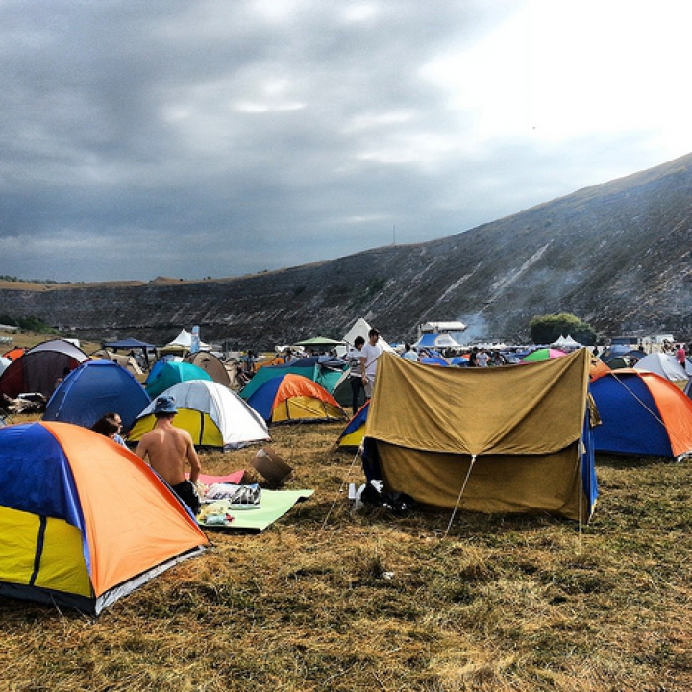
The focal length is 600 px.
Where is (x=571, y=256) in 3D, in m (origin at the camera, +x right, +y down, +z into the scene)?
(20.67, -8.24, 55.41)

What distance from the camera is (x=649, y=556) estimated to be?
517cm

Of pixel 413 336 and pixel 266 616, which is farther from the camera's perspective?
pixel 413 336

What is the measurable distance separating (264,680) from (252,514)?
10.8ft

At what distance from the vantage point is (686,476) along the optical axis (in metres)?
8.04

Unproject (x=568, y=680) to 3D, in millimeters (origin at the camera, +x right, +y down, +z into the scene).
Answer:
(1204, 1813, 3270)

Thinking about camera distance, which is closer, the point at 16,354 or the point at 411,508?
the point at 411,508

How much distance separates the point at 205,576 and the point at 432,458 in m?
2.96

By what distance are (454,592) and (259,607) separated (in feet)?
4.68

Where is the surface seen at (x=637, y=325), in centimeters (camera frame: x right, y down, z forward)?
(1980, -140, 4100)

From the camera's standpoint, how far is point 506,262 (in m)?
61.4

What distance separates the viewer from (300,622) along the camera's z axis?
4.08m

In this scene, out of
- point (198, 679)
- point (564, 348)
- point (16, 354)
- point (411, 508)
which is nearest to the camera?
point (198, 679)

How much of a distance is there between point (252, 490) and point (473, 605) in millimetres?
3493

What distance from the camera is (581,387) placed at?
21.4ft

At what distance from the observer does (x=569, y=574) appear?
188 inches

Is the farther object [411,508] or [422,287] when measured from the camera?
[422,287]

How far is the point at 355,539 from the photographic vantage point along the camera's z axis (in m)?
5.78

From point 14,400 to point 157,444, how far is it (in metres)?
12.9

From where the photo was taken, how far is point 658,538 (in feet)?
18.4

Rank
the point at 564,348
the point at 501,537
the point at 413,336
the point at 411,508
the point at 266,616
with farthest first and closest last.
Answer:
the point at 413,336 > the point at 564,348 > the point at 411,508 > the point at 501,537 > the point at 266,616

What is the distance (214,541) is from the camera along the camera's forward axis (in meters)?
5.77

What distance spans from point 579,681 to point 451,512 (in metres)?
3.35
